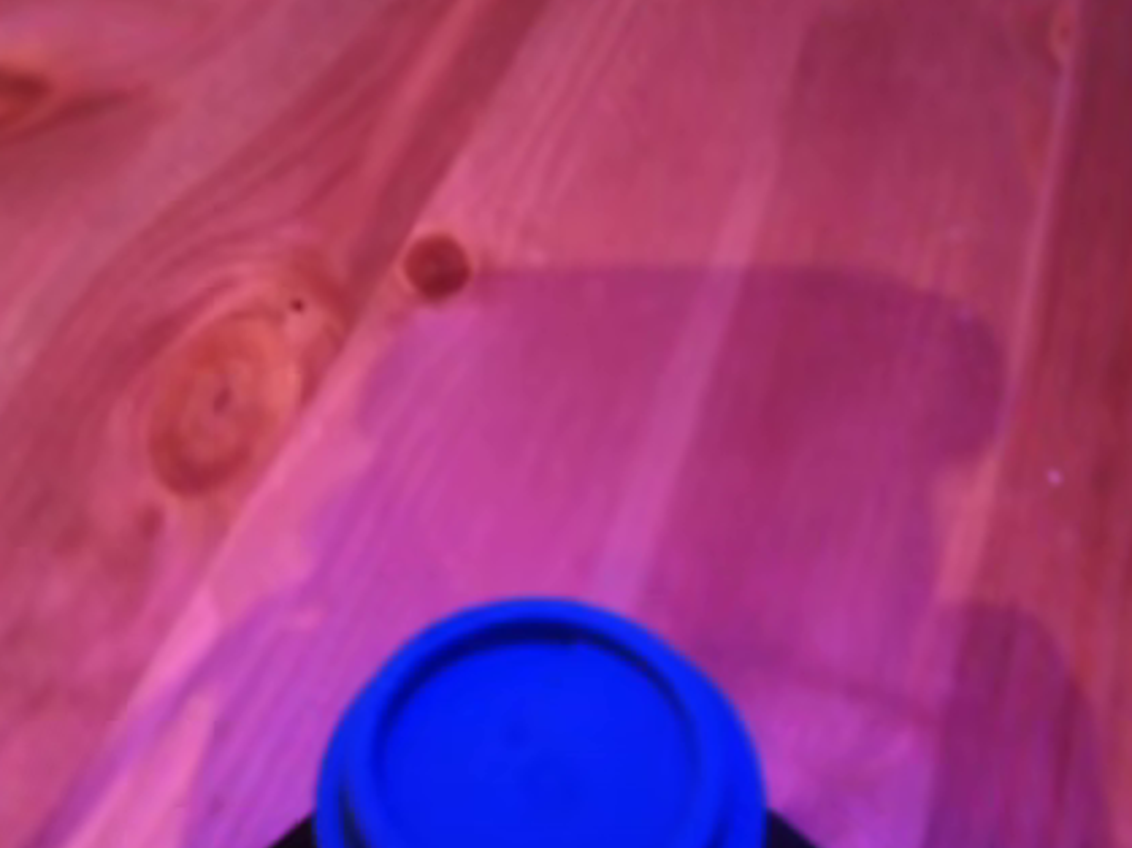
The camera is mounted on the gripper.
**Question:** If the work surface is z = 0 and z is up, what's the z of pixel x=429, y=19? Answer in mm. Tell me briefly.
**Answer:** Relative to the work surface, the height of pixel x=429, y=19 is 0mm.

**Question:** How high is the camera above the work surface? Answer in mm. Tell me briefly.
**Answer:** The camera is 135mm above the work surface.

